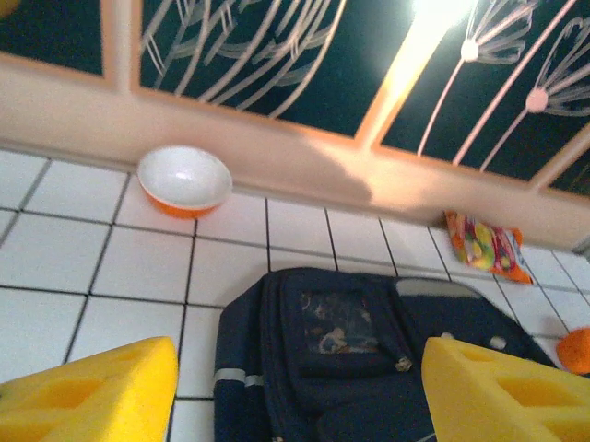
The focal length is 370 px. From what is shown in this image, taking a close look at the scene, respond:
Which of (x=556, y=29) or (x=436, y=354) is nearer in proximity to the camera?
(x=436, y=354)

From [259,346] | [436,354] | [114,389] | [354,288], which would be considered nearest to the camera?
[114,389]

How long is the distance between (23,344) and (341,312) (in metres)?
0.312

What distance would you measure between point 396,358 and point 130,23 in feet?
1.558

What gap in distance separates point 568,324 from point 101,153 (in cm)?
78.1

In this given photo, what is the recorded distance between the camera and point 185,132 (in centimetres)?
51.3

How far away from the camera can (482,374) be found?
7.1 centimetres

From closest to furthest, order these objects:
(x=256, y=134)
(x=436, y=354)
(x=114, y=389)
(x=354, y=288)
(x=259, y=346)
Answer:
(x=114, y=389) < (x=436, y=354) < (x=259, y=346) < (x=354, y=288) < (x=256, y=134)

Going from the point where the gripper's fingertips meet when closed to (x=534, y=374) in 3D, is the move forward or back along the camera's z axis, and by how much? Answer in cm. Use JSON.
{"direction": "back", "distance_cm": 2.2}

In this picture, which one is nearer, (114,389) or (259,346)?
(114,389)

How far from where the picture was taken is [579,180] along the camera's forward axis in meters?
0.660

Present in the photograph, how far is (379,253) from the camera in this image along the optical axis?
56.7cm

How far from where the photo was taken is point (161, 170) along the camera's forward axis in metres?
0.483

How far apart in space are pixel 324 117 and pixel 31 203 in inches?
15.29

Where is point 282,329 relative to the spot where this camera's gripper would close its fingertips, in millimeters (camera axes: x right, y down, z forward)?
(-12, 71, 268)

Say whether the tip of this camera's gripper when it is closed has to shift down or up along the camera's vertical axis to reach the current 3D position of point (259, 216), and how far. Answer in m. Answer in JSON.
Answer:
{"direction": "up", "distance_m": 0.043}

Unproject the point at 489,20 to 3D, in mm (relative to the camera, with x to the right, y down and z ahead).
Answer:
(242, -250, 445)

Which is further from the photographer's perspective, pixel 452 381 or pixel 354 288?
pixel 354 288

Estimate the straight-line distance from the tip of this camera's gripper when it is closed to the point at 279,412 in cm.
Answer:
24.5

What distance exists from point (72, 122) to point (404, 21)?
1.466 ft

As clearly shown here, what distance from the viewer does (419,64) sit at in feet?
1.569

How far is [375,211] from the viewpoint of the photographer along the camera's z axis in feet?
2.165

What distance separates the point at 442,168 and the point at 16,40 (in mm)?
610

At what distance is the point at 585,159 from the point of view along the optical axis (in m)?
0.625

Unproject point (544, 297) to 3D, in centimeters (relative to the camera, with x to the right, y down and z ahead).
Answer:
(43.5, 13.0, 62.6)

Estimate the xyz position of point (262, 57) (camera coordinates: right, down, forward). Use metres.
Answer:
(-0.039, -0.207, 0.453)

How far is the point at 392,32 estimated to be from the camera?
44.5 centimetres
